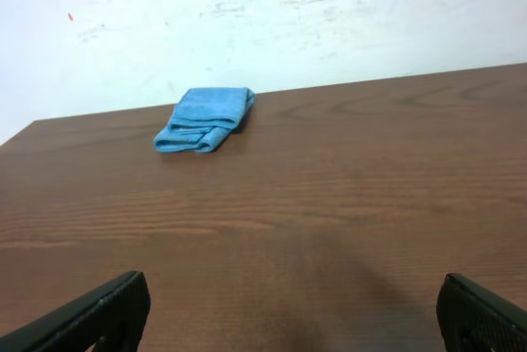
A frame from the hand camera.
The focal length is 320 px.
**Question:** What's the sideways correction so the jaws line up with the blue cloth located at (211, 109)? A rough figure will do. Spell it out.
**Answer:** One hundred twenty-three millimetres left

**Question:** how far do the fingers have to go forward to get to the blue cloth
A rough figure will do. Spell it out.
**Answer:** Four hundred thirteen millimetres

